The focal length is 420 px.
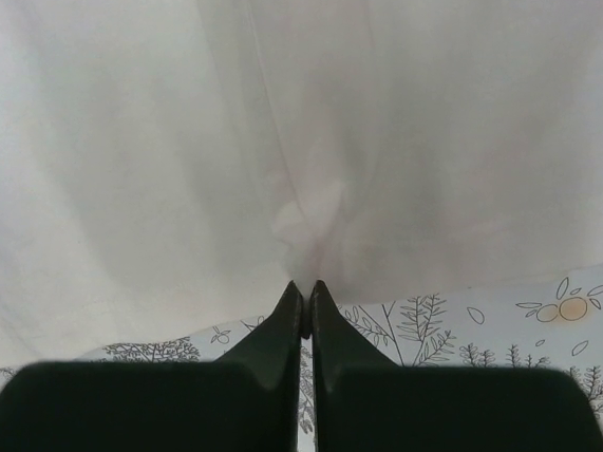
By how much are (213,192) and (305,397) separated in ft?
0.399

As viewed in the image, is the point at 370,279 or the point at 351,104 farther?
the point at 370,279

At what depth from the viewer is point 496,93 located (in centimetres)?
12.7

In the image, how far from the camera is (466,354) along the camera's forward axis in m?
0.187

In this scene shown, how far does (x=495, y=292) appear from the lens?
168 mm

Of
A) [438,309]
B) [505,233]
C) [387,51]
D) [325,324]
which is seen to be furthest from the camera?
[438,309]

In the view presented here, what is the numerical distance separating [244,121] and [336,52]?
0.037 m

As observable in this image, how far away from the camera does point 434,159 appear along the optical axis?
14.0 cm

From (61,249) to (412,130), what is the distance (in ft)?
0.491

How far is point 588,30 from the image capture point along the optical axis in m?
0.116

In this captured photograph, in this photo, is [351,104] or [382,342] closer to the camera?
[351,104]

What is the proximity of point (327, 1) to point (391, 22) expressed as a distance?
1.9 cm

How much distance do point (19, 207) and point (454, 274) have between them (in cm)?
17.6

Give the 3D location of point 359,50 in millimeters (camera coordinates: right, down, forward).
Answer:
(18, -53, 124)

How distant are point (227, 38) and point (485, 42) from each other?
7.7 centimetres

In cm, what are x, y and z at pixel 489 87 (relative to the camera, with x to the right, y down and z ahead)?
(5.8, -4.3, 12.7)

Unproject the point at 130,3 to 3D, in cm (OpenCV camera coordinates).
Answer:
(-5.1, -6.6, 12.3)

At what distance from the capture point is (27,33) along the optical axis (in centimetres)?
13.0

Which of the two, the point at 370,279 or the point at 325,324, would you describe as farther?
the point at 370,279

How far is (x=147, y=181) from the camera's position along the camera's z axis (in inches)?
6.07

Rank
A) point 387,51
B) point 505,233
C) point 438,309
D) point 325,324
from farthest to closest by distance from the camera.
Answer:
point 438,309
point 505,233
point 387,51
point 325,324

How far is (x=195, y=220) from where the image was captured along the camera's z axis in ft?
0.529

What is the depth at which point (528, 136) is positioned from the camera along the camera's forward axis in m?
0.134
